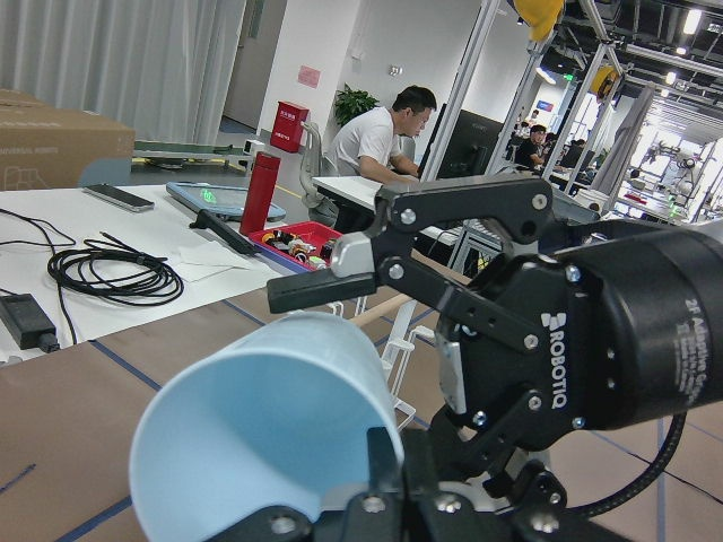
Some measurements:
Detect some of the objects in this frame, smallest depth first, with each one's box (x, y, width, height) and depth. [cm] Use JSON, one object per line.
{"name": "black coiled cable", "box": [570, 412, 117, 106], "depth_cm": 24.8}
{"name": "black power adapter", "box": [0, 294, 60, 58], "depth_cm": 75.8}
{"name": "black coiled cable", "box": [47, 233, 137, 73], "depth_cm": 96.9}
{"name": "red cylinder", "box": [239, 152, 41, 83], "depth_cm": 133.1}
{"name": "smartphone", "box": [82, 184, 73, 28], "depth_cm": 135.2}
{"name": "digital scale", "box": [166, 182, 120, 39], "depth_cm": 148.4}
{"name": "red tray", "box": [247, 221, 95, 49], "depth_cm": 153.1}

